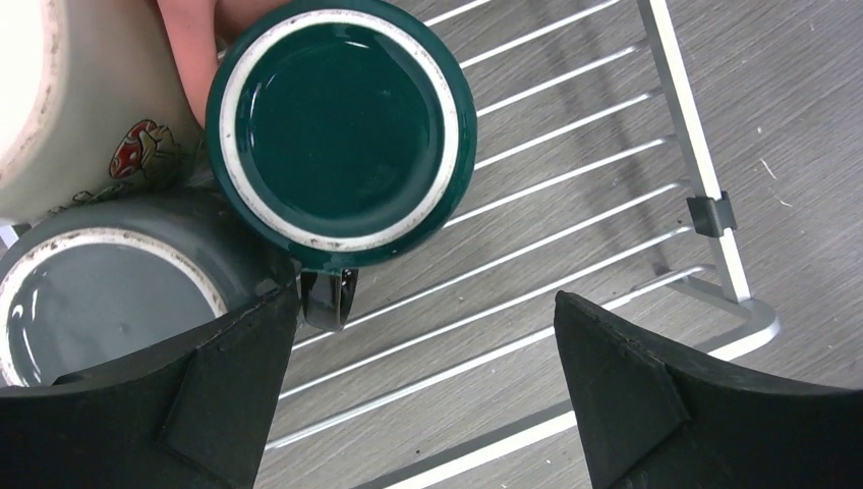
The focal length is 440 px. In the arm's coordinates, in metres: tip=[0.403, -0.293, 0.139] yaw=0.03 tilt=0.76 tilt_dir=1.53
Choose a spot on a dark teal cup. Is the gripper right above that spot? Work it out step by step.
Dark teal cup: at (340, 122)
Where the gripper would land: (415, 254)
Error right in the image: about -0.024 m
Error up in the image: about 0.057 m
Image right, in the arm's axes = (cos(yaw), sin(yaw)) = (cos(0.03), sin(0.03)) = (1.000, 0.030)
Image up, in the arm's axes = (-sin(yaw), cos(yaw)) = (-0.030, 1.000)
Move = error right * image right + error up * image up = -0.024 * (1.000, 0.030) + 0.057 * (-0.030, 1.000) = (-0.026, 0.056) m
Target = tip + move = (0.403, -0.293) + (-0.026, 0.056) = (0.377, -0.237) m
Distance to move = sqrt((-0.026)^2 + 0.056^2) = 0.062 m
Lined up (within 0.02 m)? 0.062 >= 0.02, so no
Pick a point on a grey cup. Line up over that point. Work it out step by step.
Grey cup: at (93, 295)
Where the gripper would land: (415, 254)
Error right in the image: about -0.099 m
Error up in the image: about 0.007 m (measured parallel to the ground, though from here the point appears below the landing spot)
Image right, in the arm's axes = (cos(yaw), sin(yaw)) = (cos(0.03), sin(0.03)) = (1.000, 0.030)
Image up, in the arm's axes = (-sin(yaw), cos(yaw)) = (-0.030, 1.000)
Move = error right * image right + error up * image up = -0.099 * (1.000, 0.030) + 0.007 * (-0.030, 1.000) = (-0.099, 0.004) m
Target = tip + move = (0.403, -0.293) + (-0.099, 0.004) = (0.304, -0.289) m
Distance to move = sqrt((-0.099)^2 + 0.004^2) = 0.099 m
Lined up already (within 0.02 m)? 0.099 >= 0.02, so no
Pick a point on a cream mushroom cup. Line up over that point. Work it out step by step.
Cream mushroom cup: at (81, 102)
Where the gripper would land: (415, 254)
Error right in the image: about -0.086 m
Error up in the image: about 0.059 m
Image right, in the arm's axes = (cos(yaw), sin(yaw)) = (cos(0.03), sin(0.03)) = (1.000, 0.030)
Image up, in the arm's axes = (-sin(yaw), cos(yaw)) = (-0.030, 1.000)
Move = error right * image right + error up * image up = -0.086 * (1.000, 0.030) + 0.059 * (-0.030, 1.000) = (-0.088, 0.056) m
Target = tip + move = (0.403, -0.293) + (-0.088, 0.056) = (0.315, -0.237) m
Distance to move = sqrt((-0.088)^2 + 0.056^2) = 0.104 m
Lined up already (within 0.02 m)? 0.104 >= 0.02, so no
